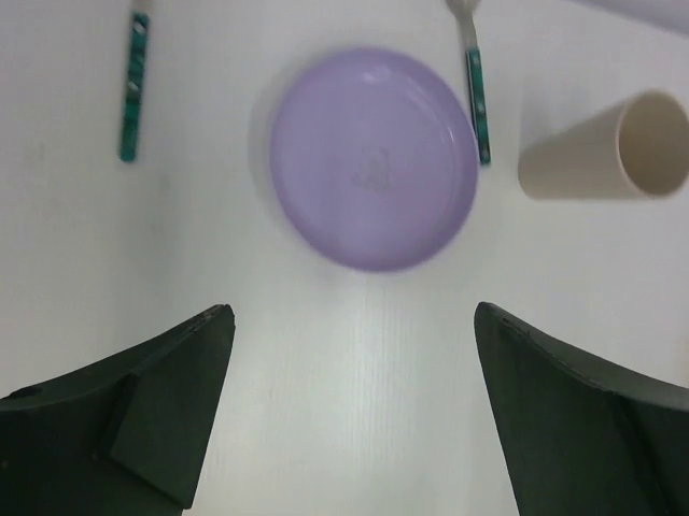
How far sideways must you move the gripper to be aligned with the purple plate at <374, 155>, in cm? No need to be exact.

Right by 2 cm

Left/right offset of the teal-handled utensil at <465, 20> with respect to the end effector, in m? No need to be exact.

Right by 0.11 m

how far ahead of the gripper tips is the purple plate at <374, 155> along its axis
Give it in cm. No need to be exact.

25 cm

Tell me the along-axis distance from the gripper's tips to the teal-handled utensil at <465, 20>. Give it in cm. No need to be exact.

38 cm

